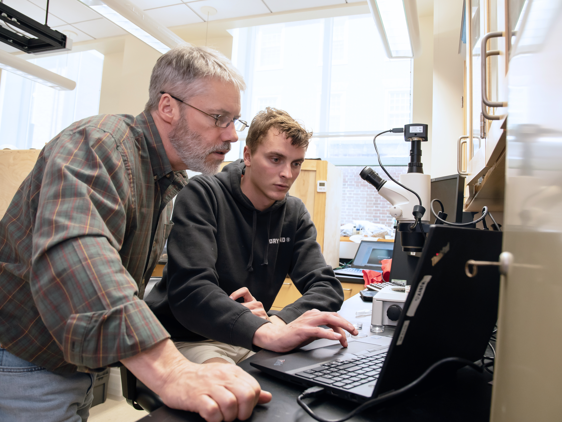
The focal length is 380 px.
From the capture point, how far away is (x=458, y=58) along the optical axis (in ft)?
8.78

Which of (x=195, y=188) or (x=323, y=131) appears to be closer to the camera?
(x=195, y=188)

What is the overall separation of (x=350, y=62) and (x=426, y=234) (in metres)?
3.15

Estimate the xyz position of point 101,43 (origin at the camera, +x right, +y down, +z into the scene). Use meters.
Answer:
(-2.25, -2.10, 4.83)

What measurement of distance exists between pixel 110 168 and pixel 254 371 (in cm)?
50

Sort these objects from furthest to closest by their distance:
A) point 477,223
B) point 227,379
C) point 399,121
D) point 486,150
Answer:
point 399,121 → point 477,223 → point 486,150 → point 227,379

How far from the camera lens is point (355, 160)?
381 centimetres

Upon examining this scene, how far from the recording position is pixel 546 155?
25 cm

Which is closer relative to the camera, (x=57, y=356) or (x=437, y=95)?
(x=57, y=356)

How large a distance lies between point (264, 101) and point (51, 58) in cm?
340

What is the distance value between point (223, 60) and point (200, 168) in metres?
0.33

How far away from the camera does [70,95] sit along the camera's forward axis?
525 cm

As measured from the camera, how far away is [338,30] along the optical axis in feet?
13.2

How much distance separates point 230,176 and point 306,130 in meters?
0.37

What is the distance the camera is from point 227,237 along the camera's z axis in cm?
135

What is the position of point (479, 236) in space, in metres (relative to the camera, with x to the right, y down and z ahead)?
(0.29, 0.04, 0.54)

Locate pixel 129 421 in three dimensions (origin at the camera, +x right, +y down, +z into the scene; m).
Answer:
(-0.83, 1.15, 2.10)

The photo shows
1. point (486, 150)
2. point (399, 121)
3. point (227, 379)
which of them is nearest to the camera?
point (227, 379)

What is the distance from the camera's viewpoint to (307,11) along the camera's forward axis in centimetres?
377

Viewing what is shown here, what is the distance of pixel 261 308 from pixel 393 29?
201 cm

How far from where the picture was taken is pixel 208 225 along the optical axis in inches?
47.8

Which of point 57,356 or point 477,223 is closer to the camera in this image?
point 57,356

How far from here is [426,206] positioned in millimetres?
1435
